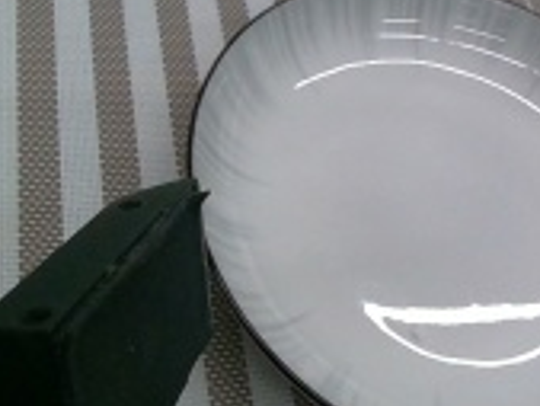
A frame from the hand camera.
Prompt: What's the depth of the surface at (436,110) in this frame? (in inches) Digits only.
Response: 10.0

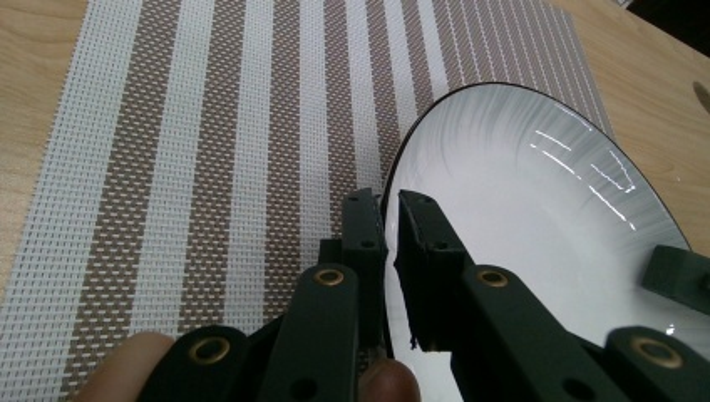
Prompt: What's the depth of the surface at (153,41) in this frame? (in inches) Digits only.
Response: 4.8

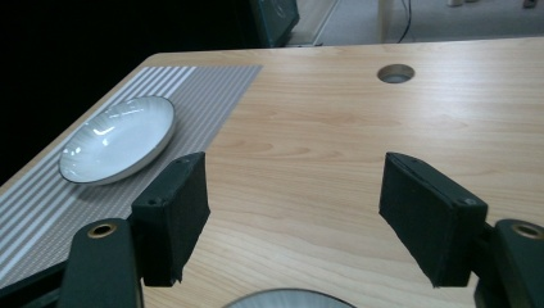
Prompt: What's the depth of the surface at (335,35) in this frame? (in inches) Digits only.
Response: 72.8

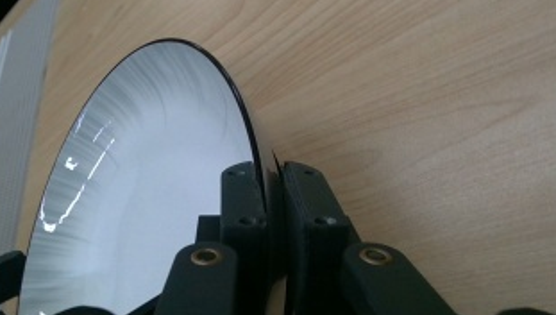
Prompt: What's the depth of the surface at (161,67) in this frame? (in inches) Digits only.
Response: 6.9

